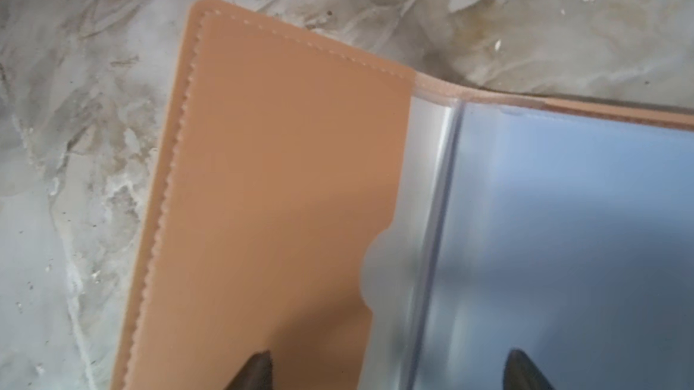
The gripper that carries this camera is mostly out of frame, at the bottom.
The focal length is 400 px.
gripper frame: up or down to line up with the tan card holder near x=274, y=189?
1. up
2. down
1.
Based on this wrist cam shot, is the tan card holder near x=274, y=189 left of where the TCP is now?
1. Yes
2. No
1.
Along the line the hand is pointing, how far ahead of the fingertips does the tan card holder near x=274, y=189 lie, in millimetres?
17 mm
